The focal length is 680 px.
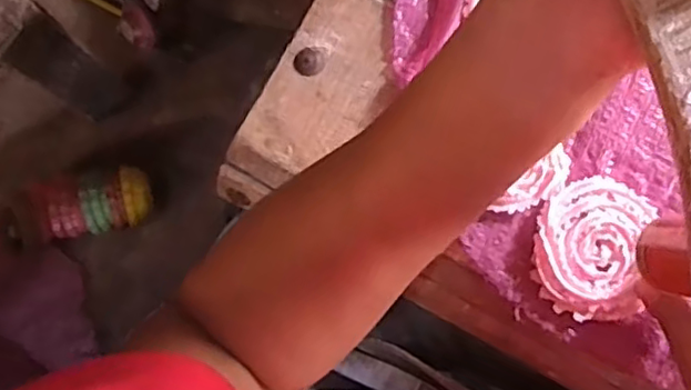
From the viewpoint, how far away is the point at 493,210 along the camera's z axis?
0.392 meters

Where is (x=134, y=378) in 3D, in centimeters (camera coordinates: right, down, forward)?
(-8.6, 7.5, 28.4)

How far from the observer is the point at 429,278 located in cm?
41.3

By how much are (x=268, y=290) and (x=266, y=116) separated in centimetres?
14.1

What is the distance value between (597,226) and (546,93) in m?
0.167

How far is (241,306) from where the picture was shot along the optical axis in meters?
0.302

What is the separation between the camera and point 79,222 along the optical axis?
677 millimetres

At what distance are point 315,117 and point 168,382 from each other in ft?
0.599

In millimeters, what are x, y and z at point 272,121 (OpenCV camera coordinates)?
(-43, -44, 404)

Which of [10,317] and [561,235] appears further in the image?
[10,317]

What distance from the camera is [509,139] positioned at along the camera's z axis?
0.260m

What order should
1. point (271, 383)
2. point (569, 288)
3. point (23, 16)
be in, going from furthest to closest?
point (23, 16) > point (569, 288) > point (271, 383)

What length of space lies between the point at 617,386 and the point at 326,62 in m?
0.260

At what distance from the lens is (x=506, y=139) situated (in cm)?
26.0

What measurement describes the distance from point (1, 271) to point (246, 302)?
1.596 feet

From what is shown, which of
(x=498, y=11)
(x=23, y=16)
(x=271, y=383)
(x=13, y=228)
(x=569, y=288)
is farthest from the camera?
(x=13, y=228)

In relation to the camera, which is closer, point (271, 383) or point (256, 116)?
point (271, 383)

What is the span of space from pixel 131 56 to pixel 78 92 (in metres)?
0.083

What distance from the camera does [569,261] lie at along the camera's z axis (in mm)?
386

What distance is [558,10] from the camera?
0.230 metres

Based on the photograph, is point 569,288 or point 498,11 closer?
point 498,11

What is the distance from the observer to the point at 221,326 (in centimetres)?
30.4

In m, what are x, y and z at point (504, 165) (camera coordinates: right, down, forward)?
(0.063, -0.012, 0.267)
